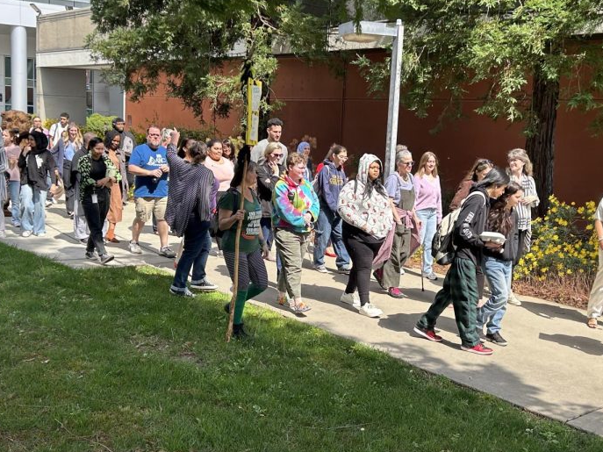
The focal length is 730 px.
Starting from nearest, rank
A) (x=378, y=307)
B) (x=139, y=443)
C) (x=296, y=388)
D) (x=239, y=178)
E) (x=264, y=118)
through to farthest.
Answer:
1. (x=139, y=443)
2. (x=296, y=388)
3. (x=239, y=178)
4. (x=378, y=307)
5. (x=264, y=118)

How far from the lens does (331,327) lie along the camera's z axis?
735 cm

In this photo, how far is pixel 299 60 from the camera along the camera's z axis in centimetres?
1987

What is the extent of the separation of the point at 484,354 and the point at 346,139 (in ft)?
40.9

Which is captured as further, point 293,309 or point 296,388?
point 293,309

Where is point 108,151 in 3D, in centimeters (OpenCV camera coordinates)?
(-272, -105, 1032)

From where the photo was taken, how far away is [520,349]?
6940 mm

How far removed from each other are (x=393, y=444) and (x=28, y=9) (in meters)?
41.6

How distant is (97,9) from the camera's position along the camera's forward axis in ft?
58.5

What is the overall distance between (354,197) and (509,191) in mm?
1654

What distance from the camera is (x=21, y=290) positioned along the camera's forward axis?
7.91 m

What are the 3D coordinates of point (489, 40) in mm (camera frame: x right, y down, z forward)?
(2476, -2439, 9516)

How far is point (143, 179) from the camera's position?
10.1 meters

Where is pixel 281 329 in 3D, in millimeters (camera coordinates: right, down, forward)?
(-193, 1001, 7016)

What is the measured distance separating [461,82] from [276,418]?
837cm

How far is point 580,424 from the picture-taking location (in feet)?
16.9

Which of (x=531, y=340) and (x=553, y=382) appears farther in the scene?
(x=531, y=340)

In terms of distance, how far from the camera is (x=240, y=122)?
16923mm

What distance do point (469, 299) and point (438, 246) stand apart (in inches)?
28.6

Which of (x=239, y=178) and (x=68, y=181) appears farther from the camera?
(x=68, y=181)

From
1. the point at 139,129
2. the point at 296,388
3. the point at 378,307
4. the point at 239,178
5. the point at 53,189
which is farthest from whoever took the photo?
the point at 139,129

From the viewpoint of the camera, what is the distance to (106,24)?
1814 centimetres

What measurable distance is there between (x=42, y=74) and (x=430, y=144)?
79.9 ft
